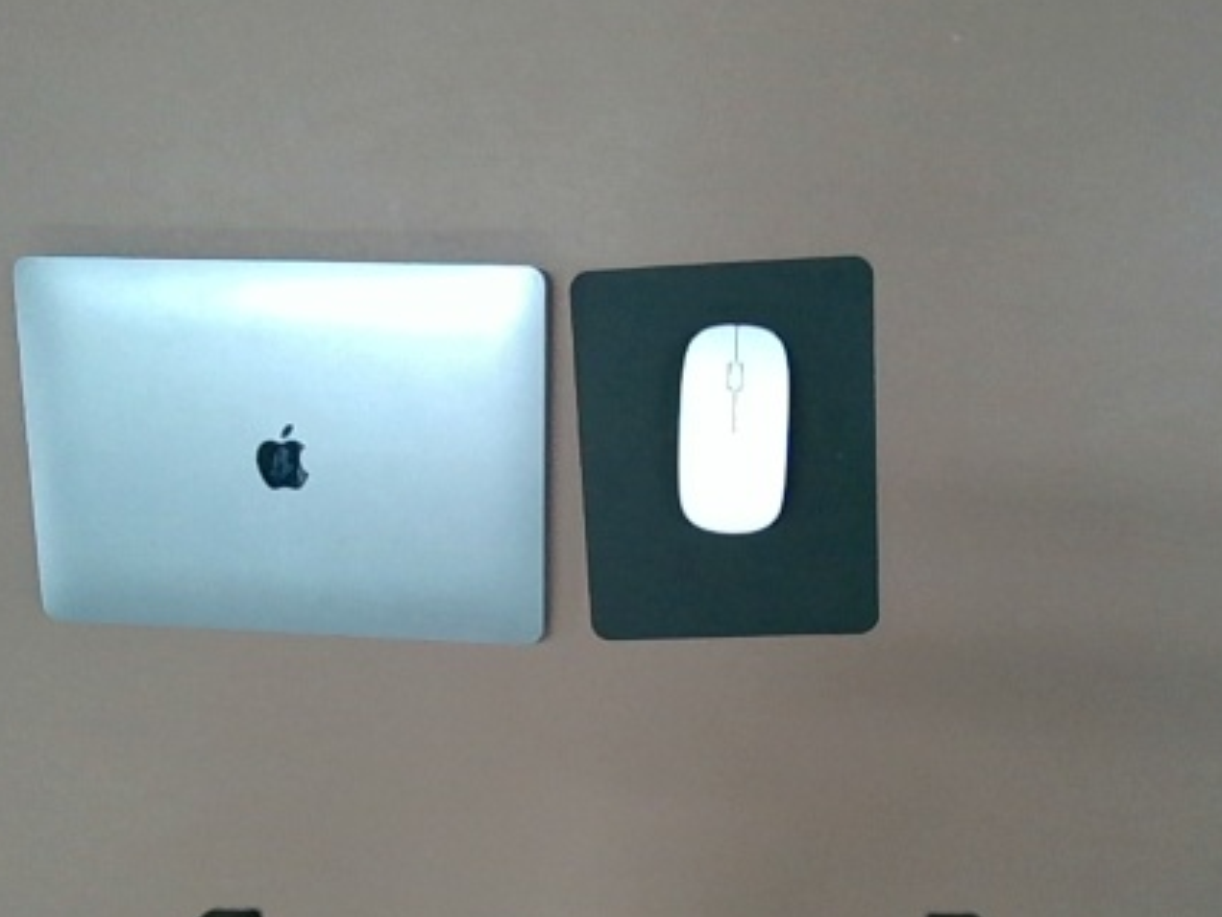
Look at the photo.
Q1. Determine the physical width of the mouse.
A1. ~5.9 cm.

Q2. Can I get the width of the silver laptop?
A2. ~20.9 cm.

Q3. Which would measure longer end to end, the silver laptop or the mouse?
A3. The silver laptop.

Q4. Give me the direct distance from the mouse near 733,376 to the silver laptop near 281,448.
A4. ~25.9 cm.

